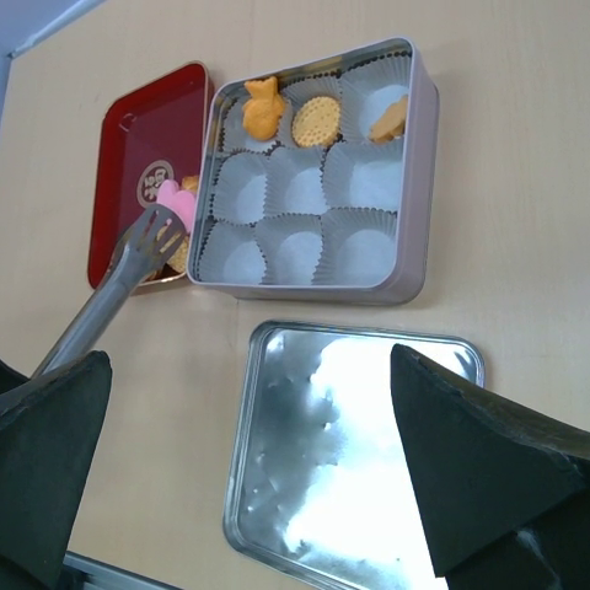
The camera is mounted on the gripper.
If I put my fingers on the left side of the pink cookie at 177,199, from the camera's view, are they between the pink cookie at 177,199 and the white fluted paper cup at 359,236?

no

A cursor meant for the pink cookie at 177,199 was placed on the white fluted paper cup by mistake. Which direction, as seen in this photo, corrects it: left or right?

left

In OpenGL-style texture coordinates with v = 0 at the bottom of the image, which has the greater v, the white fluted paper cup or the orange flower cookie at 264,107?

the orange flower cookie

